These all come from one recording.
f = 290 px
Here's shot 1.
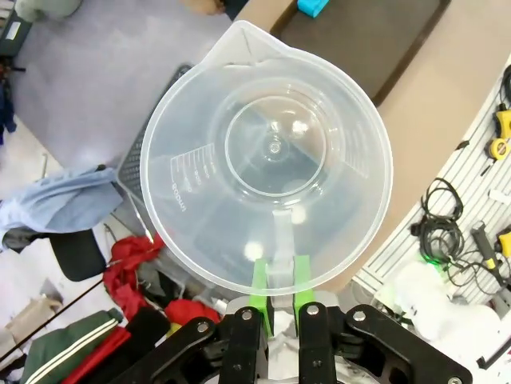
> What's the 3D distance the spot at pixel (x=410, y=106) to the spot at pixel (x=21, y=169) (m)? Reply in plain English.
The segment joining the spot at pixel (x=410, y=106) and the spot at pixel (x=21, y=169) has a length of 2.87 meters.
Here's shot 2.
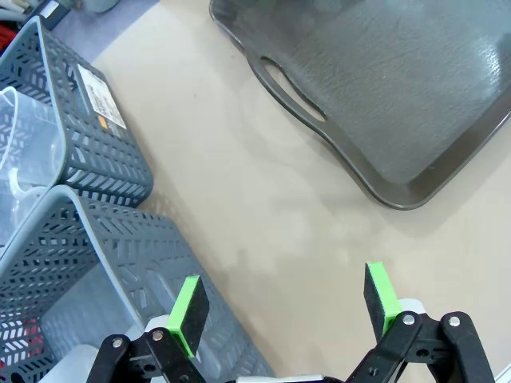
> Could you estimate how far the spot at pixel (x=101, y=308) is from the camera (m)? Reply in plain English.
The spot at pixel (x=101, y=308) lies at roughly 0.27 meters from the camera.
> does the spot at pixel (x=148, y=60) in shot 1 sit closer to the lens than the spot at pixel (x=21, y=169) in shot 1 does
yes
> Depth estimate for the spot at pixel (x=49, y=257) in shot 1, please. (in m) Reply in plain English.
The spot at pixel (x=49, y=257) in shot 1 lies at roughly 2.14 meters from the camera.
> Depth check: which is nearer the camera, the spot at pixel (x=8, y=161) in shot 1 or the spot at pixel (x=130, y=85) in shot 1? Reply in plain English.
Between the spot at pixel (x=8, y=161) in shot 1 and the spot at pixel (x=130, y=85) in shot 1, the one more in the foreground is the spot at pixel (x=130, y=85) in shot 1.
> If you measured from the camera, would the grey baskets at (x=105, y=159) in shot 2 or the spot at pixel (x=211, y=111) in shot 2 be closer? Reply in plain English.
Of the grey baskets at (x=105, y=159) in shot 2 and the spot at pixel (x=211, y=111) in shot 2, the one in front from the camera's view is the grey baskets at (x=105, y=159) in shot 2.
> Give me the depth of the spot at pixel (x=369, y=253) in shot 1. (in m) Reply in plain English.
Relative to the camera, the spot at pixel (x=369, y=253) in shot 1 sits at a depth of 0.67 meters.
